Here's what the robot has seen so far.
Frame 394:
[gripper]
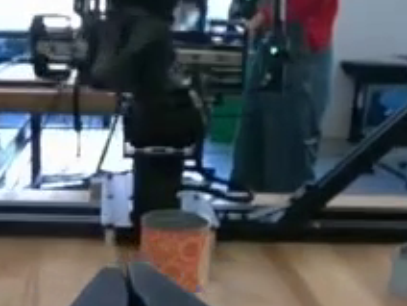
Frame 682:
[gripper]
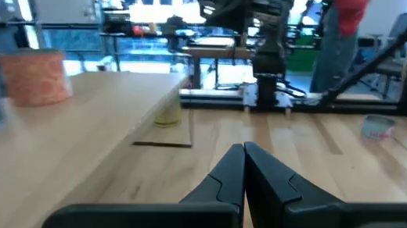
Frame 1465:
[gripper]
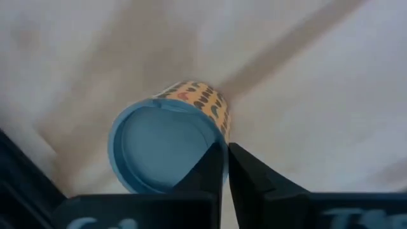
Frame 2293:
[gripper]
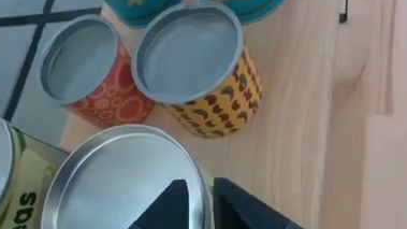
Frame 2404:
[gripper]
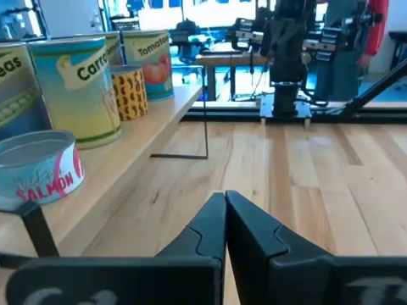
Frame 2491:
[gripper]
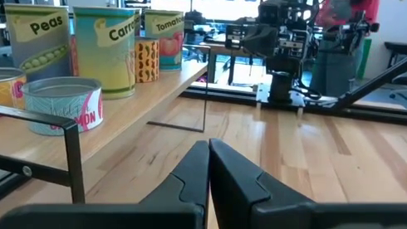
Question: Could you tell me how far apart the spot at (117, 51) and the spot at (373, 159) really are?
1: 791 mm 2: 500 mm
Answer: 2

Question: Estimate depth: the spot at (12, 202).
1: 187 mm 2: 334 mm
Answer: 2

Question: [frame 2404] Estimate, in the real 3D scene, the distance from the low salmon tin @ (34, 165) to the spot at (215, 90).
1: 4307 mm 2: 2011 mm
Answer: 2

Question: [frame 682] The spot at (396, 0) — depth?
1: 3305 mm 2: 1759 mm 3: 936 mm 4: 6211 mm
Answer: 1

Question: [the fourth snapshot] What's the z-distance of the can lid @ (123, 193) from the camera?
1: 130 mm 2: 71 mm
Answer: 1

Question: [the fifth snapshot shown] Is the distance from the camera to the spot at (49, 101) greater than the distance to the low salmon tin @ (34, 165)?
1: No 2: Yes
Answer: 2

